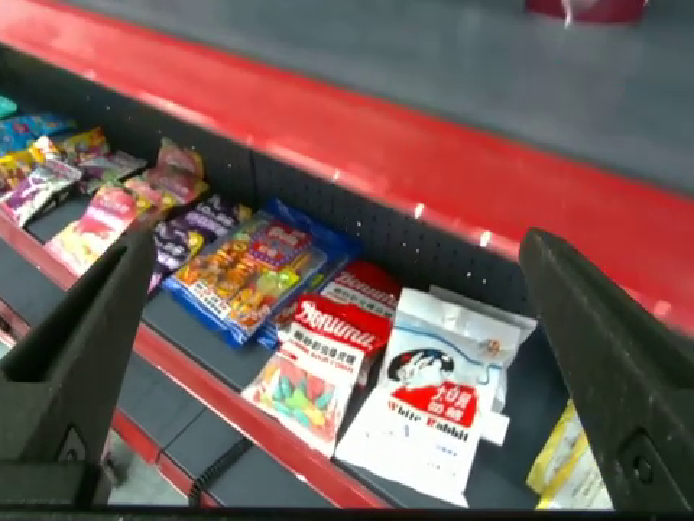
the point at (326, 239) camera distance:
72 centimetres
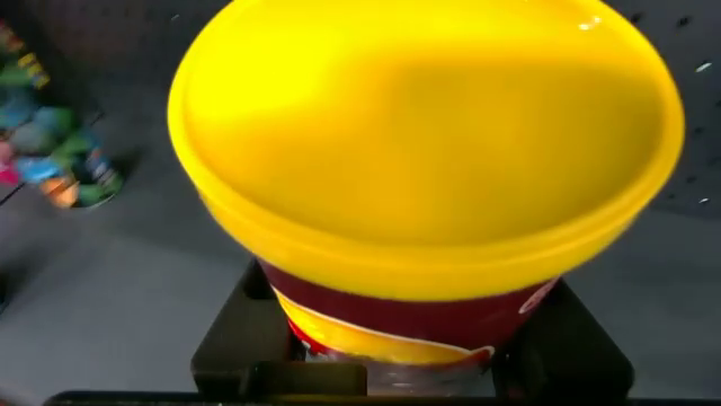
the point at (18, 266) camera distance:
32 centimetres
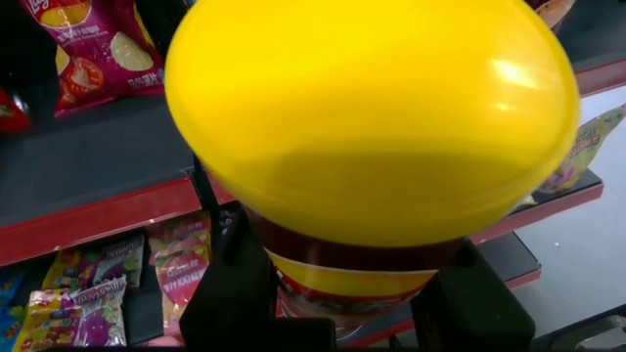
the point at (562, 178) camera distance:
75 centimetres
